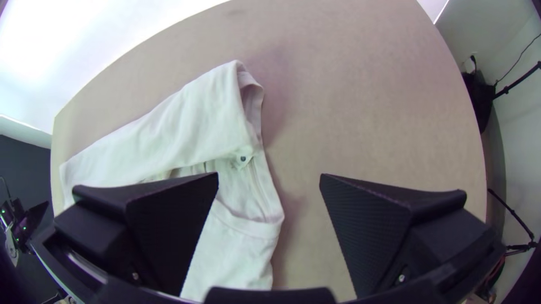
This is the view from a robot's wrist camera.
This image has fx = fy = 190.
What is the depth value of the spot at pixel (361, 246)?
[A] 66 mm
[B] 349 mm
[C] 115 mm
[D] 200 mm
A
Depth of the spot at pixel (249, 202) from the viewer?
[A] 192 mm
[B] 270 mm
A
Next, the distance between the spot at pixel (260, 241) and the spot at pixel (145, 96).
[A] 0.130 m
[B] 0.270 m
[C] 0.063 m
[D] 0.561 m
B
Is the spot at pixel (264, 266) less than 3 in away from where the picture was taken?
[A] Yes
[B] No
B
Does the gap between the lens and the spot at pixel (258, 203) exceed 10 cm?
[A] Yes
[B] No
A
